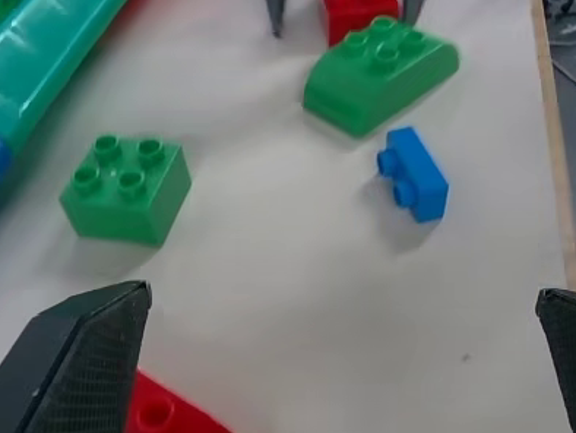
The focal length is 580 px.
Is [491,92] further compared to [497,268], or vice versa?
[491,92]

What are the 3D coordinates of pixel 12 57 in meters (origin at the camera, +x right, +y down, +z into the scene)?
(-0.098, -0.056, 0.212)

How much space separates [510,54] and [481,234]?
0.352 feet

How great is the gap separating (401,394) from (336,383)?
0.017m

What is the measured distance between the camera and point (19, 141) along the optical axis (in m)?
0.200

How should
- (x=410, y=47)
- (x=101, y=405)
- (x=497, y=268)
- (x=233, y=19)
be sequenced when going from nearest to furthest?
(x=101, y=405)
(x=497, y=268)
(x=410, y=47)
(x=233, y=19)

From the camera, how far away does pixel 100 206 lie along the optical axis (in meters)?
0.186

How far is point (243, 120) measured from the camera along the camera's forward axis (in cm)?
23.9

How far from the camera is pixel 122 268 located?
0.624 feet

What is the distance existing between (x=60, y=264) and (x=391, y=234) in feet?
0.363

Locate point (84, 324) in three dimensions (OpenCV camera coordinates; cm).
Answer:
(-2.7, 1.4, 7.7)

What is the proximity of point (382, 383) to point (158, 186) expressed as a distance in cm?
9.4

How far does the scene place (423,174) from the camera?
0.620 feet

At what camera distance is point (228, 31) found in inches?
11.36

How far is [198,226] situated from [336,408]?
84mm

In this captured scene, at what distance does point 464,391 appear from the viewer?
143 millimetres

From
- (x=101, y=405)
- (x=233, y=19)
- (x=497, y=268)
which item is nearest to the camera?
(x=101, y=405)

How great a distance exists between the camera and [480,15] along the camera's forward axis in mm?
273

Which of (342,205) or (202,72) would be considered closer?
(342,205)

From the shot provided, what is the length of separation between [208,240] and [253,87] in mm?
89

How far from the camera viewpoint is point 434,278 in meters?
0.171

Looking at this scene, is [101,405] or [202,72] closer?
[101,405]

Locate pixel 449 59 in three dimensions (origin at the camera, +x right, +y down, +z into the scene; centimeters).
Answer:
(6.5, -6.3, 23.5)
